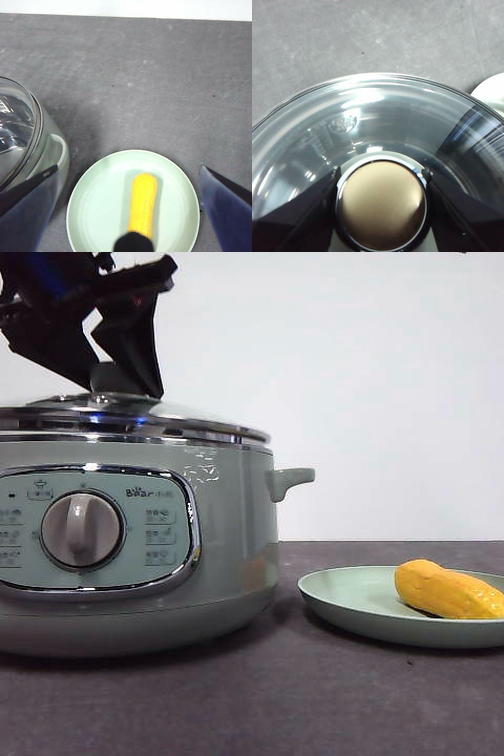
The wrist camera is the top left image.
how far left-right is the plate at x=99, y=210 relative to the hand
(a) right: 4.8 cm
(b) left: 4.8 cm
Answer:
b
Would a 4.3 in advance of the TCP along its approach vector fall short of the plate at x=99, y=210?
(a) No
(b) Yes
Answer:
b
